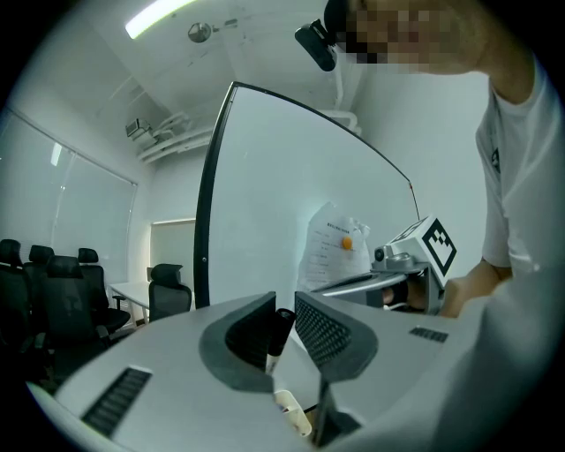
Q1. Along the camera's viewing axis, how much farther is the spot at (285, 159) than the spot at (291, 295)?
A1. 0.050 m.

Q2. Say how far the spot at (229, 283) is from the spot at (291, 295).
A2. 0.105 m.

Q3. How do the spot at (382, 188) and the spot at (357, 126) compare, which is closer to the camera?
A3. The spot at (382, 188).

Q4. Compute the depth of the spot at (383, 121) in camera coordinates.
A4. 1.501 m.

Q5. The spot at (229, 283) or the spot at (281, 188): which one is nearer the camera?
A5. The spot at (229, 283).

